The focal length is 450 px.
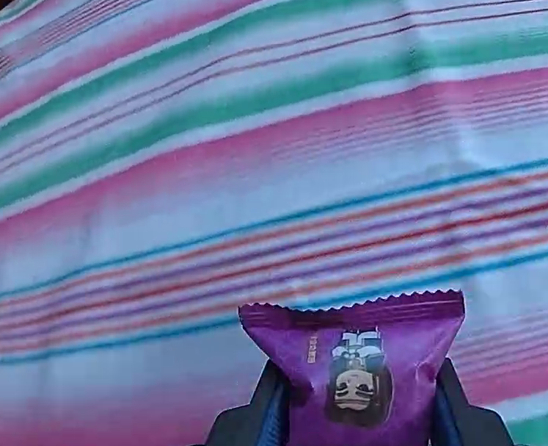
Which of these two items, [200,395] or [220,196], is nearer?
[200,395]

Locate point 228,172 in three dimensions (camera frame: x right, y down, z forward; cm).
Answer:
(-1.7, -1.8, 16.1)

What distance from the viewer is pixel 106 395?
0.479ft

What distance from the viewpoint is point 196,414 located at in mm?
133

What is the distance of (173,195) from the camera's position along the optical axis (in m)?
0.17

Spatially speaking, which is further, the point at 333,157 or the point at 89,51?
the point at 89,51

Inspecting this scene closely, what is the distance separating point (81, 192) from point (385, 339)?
14.5cm

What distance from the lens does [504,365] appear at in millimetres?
109

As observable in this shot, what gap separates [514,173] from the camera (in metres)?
0.13

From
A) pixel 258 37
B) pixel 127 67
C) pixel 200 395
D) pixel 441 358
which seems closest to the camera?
pixel 441 358

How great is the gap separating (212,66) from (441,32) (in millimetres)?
94

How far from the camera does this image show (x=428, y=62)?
5.98 inches

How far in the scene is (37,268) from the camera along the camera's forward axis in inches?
7.01

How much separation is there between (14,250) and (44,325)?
0.148ft

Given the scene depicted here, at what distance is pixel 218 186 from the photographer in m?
0.16

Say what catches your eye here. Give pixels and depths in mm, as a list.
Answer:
- purple snack packet (360,364): 93 mm

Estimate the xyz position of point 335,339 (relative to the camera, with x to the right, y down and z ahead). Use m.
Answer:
(0.014, 0.026, 0.099)

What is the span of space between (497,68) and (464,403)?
4.66 inches
